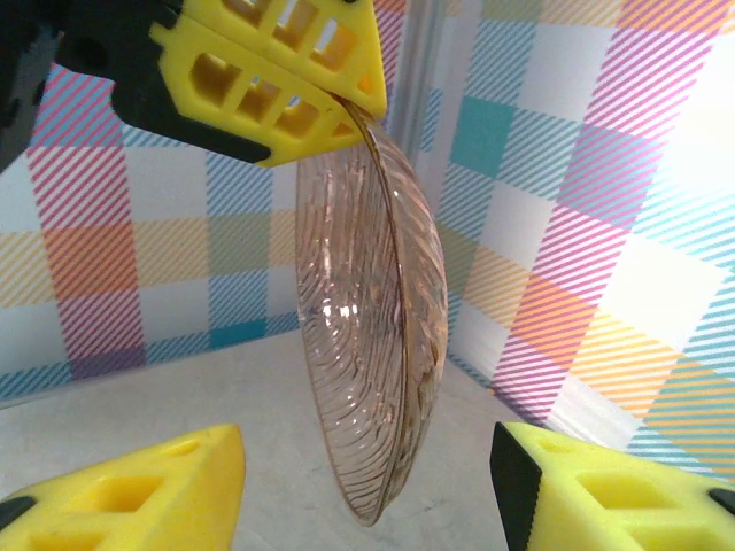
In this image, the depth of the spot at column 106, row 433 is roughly 45 centimetres.
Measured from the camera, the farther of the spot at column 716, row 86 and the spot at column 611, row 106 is the spot at column 611, row 106.
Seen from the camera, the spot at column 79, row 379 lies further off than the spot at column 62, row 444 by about 14 centimetres.
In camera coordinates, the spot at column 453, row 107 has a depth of 61 centimetres.
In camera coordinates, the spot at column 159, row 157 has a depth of 50 centimetres.
